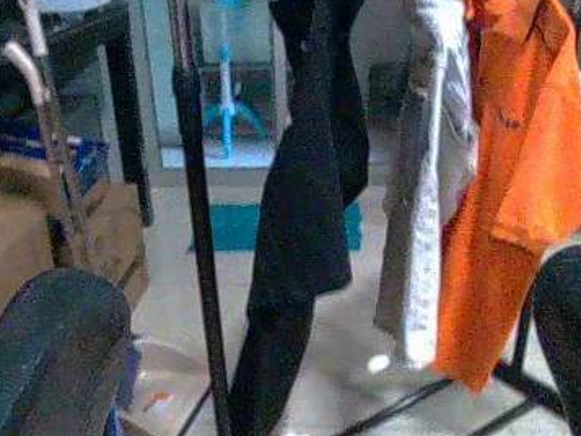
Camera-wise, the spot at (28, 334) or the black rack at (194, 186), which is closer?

The spot at (28, 334).

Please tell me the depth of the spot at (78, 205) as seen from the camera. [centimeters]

Approximately 113.5 cm.

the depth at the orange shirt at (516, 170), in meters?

Approximately 0.841 m.

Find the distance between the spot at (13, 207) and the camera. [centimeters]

Approximately 120.8 cm.

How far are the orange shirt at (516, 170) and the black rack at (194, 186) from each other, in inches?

Approximately 16.0 in.

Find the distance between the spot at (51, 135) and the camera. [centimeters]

Approximately 107.7 cm.

